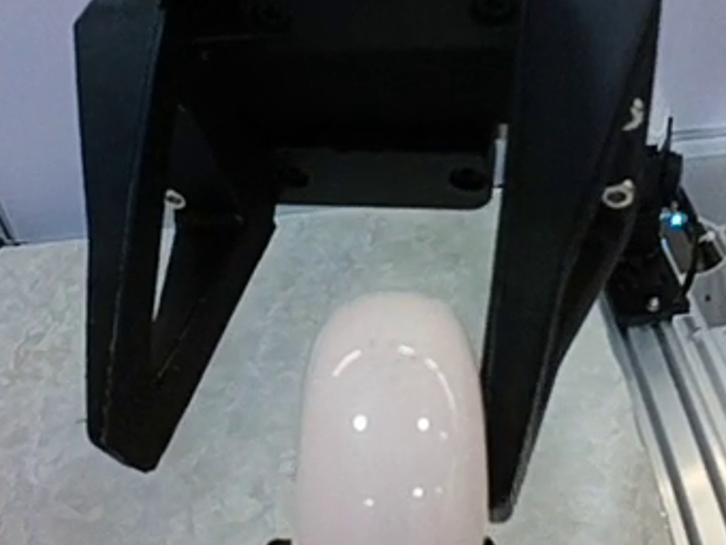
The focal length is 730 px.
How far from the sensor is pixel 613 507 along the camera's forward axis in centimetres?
47.3

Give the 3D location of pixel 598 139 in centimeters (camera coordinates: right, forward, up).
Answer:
(3.1, 9.1, 1.7)

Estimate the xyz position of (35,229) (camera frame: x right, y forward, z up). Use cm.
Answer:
(-45.2, 93.5, 5.1)

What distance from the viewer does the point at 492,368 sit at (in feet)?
0.297

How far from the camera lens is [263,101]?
0.144 metres

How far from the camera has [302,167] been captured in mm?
157

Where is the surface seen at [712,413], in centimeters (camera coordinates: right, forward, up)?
(26.9, 51.5, -11.4)

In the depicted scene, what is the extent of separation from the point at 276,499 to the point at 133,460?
1.455 ft

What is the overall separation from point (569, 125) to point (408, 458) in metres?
0.048

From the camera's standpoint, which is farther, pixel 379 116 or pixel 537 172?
pixel 379 116

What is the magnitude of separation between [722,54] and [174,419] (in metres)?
0.834

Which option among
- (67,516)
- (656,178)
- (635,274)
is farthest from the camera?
(635,274)

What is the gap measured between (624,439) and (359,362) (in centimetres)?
49.2

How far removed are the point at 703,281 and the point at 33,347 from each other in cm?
67.0

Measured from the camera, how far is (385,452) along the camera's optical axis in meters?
0.072

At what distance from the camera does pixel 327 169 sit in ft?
0.511

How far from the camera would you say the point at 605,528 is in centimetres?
46.2

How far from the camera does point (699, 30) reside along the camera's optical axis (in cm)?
74.4

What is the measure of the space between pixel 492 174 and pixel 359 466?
3.56 inches

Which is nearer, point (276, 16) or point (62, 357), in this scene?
point (276, 16)

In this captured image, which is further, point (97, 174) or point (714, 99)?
point (714, 99)

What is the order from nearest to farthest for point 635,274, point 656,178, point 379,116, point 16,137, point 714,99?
point 379,116 → point 656,178 → point 635,274 → point 714,99 → point 16,137

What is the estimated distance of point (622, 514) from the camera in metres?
0.467
